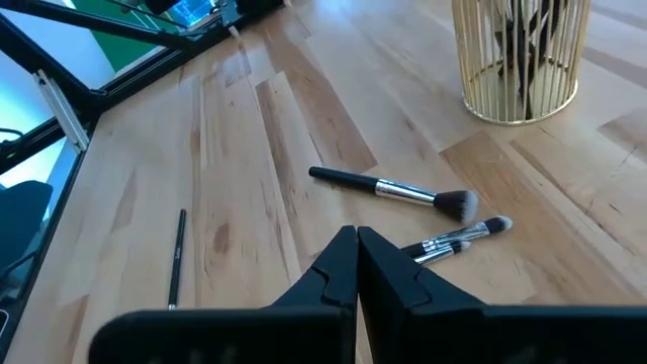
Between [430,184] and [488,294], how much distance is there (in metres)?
0.086

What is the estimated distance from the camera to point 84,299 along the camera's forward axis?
31.7 cm

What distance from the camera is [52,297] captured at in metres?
0.340

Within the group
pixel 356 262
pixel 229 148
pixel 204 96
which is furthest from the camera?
pixel 204 96

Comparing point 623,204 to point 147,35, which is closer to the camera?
point 623,204

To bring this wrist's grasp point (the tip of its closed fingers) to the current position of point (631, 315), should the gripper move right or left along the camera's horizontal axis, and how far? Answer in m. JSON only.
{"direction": "right", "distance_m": 0.022}

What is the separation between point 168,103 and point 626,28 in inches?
21.90

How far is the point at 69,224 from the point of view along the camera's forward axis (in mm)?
415

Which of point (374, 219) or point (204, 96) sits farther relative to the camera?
point (204, 96)

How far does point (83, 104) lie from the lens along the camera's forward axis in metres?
0.586

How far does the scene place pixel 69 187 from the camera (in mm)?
479

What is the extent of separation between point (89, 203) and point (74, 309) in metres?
0.164

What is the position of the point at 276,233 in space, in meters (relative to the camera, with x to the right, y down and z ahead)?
(-0.044, 0.042, 0.271)

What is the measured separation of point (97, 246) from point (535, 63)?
444 mm

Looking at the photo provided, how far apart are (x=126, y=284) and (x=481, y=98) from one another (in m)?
0.349

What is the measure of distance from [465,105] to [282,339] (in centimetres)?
27.7

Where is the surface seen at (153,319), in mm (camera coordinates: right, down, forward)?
(-19, 14, 34)

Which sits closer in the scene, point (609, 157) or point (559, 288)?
point (559, 288)

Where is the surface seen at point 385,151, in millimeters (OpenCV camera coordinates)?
(47, -27, 277)

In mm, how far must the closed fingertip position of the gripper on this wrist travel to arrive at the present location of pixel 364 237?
15

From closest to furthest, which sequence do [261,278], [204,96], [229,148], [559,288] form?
[559,288] < [261,278] < [229,148] < [204,96]

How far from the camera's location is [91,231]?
0.387 m

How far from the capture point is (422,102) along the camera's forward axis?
0.294 metres

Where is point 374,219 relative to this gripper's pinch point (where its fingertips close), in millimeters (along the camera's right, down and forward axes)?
(22, 9, 133)

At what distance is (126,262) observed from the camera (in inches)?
12.85

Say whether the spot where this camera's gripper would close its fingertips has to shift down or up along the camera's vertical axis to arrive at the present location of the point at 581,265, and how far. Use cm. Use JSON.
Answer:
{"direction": "down", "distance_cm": 2.6}

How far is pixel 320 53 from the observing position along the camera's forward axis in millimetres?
421
